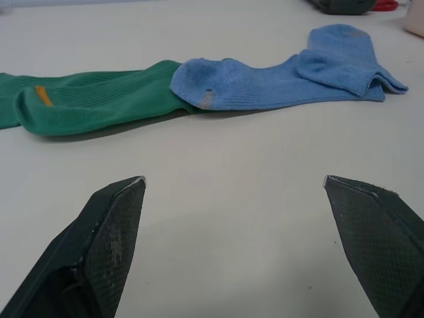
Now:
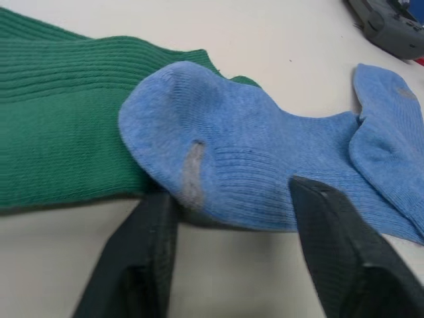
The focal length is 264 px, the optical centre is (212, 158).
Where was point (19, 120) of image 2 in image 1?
[136, 98]
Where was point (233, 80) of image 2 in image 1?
[220, 60]
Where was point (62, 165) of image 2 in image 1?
[156, 104]
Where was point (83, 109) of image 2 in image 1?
[156, 88]
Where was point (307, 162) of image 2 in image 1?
[272, 83]
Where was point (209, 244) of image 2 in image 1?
[222, 120]
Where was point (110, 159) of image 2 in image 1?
[172, 97]
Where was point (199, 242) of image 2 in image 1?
[218, 120]
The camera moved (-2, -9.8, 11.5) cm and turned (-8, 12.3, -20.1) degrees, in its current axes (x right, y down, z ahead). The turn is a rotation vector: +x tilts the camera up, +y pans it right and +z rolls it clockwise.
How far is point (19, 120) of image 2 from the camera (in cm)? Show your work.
In image 1: (136, 98)
Lens distortion: small
Without the rotation = (136, 98) rotated by (8, -12.3, 20.1) degrees = (102, 15)
Disparity in y = 15 - 120 = -105 px
Pixels from centre = 15 - 158 = -143 px
Depth = (focal length * move down - pixels from centre * move ahead) / disparity = (264 * (-9.8) - (-143) * 11.5) / (-105) = (-2587.2 - (-1644.5)) / (-105) = -942.7 / (-105) = 9.0 cm
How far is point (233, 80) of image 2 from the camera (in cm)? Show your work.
In image 1: (220, 60)
Lens distortion: small
Without the rotation = (220, 60) rotated by (8, -12.3, 20.1) degrees = (205, 15)
Disparity in y = 15 - 80 = -65 px
Pixels from centre = 15 - 158 = -143 px
Depth = (focal length * move down - pixels from centre * move ahead) / disparity = (264 * (-9.8) - (-143) * 11.5) / (-65) = (-2587.2 - (-1644.5)) / (-65) = -942.7 / (-65) = 14.5 cm
